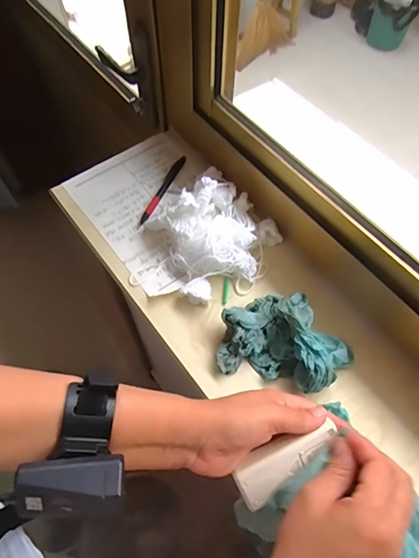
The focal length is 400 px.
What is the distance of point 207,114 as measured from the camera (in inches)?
22.59

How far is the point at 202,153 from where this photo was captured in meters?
0.628

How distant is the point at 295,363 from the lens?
18.19 inches

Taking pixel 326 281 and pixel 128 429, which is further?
pixel 326 281

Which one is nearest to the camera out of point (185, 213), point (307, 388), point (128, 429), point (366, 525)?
point (366, 525)

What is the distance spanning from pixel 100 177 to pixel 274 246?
11.25 inches

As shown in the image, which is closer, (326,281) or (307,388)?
(307,388)

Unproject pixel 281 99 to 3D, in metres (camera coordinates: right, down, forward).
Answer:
(0.138, -0.344, 0.759)

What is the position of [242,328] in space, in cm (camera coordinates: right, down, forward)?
(3.8, 5.7, 46.0)

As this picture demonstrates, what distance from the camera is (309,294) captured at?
21.31 inches

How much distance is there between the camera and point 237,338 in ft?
1.494

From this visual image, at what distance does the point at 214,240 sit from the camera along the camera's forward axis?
0.501 meters

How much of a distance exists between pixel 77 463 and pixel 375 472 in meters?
0.209

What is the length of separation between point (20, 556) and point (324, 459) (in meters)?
0.324

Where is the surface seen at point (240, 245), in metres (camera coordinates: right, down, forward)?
(0.040, -0.042, 0.505)

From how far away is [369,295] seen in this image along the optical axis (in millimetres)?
537

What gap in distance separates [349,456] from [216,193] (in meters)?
0.352

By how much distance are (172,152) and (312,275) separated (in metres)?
0.295

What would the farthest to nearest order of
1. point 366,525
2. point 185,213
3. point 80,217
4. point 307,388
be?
point 80,217 > point 185,213 > point 307,388 > point 366,525

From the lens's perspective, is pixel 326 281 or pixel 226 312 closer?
pixel 226 312

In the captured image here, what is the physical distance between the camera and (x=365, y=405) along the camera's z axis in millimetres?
458

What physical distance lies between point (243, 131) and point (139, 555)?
112.5 cm

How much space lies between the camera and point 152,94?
641mm
